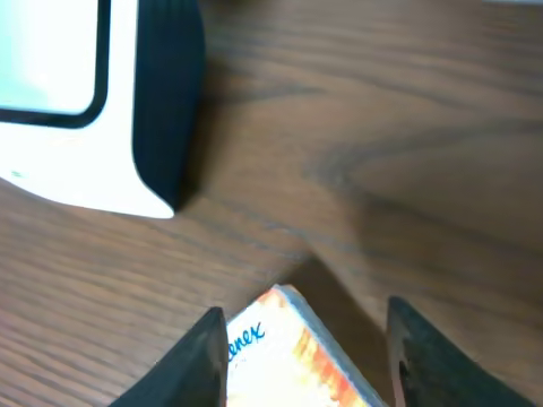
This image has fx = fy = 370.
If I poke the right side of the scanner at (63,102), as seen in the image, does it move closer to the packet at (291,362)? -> no
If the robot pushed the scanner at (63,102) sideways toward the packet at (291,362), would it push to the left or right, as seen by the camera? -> right
